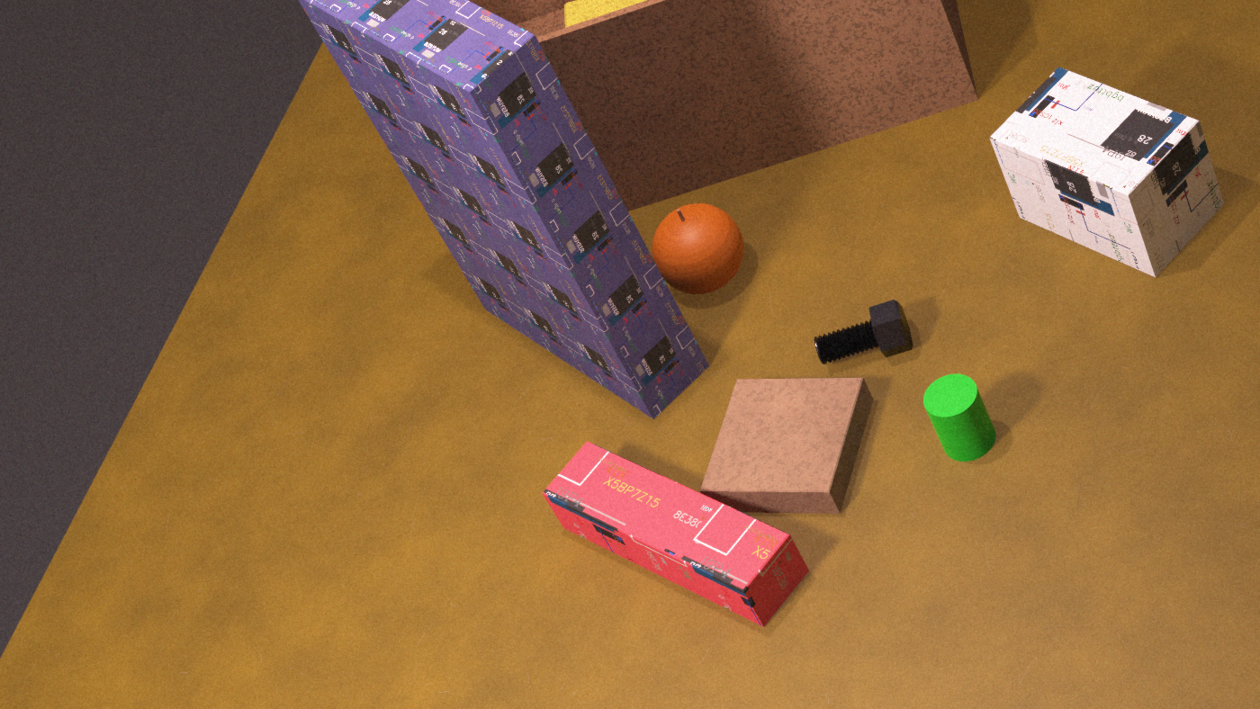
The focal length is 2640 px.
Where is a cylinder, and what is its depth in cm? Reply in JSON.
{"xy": [959, 417], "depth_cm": 161.4}
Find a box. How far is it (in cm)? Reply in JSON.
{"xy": [677, 533], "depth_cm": 163.8}
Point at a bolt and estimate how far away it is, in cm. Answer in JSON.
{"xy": [868, 335], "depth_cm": 171.5}
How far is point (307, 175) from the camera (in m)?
2.082
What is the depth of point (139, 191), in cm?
335.7
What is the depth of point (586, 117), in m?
1.849
